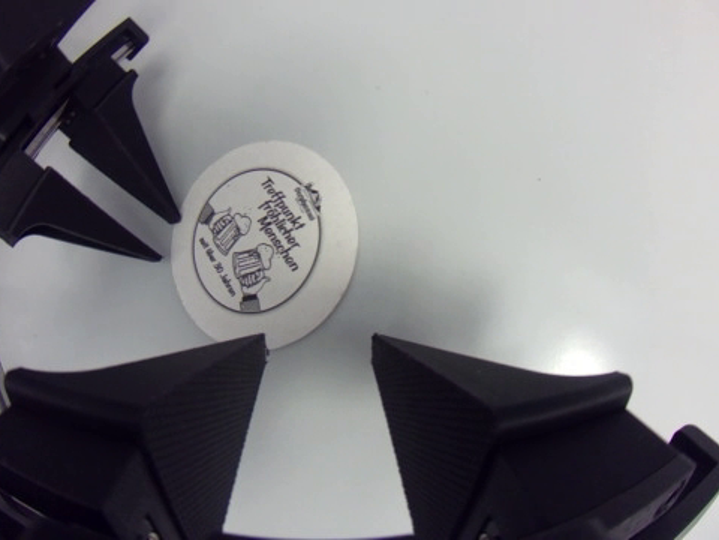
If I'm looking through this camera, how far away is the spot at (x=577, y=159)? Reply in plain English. It's 0.131 m away.
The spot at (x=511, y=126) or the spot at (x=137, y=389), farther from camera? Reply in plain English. The spot at (x=511, y=126) is farther.
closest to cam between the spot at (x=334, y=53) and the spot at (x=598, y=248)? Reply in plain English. The spot at (x=598, y=248), by the look of it.
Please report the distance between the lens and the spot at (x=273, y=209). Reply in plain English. About 0.157 m.
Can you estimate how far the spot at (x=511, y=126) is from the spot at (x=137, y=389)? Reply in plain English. 0.169 m or so.
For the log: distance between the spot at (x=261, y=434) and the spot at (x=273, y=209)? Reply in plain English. Estimated: 0.111 m.
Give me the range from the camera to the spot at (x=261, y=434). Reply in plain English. Close to 0.149 m.
